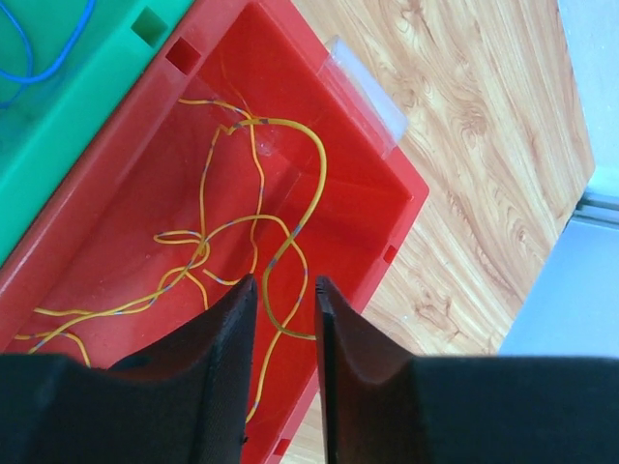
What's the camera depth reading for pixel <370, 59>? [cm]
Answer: About 24.5 cm
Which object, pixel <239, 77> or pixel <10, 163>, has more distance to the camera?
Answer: Pixel <239, 77>
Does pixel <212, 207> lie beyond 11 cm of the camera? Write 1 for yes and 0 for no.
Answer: 1
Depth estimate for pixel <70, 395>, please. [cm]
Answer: About 3.5 cm
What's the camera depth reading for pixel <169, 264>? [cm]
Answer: About 19.6 cm
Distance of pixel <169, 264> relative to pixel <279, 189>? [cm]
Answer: About 6.8 cm
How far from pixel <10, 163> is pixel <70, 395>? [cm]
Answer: About 7.5 cm
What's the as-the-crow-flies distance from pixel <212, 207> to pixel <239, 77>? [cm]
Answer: About 6.8 cm
